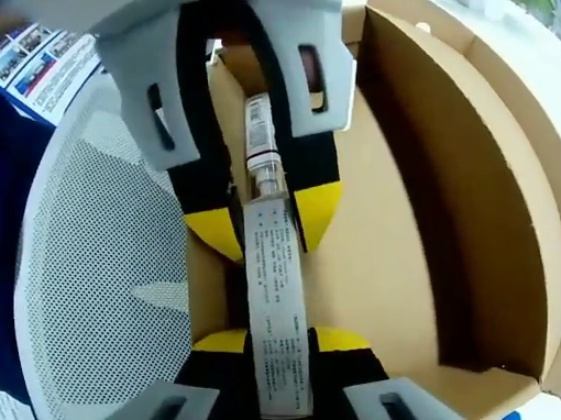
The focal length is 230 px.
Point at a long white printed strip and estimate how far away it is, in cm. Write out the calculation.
Location: (274, 280)
Edges: (248, 310), (304, 305)
Size in pixels = sqrt((304 - 248)^2 + (310 - 305)^2) = 56 px
Physical size ≈ 2.8 cm
Depth = focal length * physical size / size in pixels = 230 * 2.8 / 56 = 11.5 cm
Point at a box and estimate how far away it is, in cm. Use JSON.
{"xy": [455, 257], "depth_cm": 12.3}
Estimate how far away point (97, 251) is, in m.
0.165
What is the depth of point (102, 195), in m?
0.183
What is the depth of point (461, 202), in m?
0.110
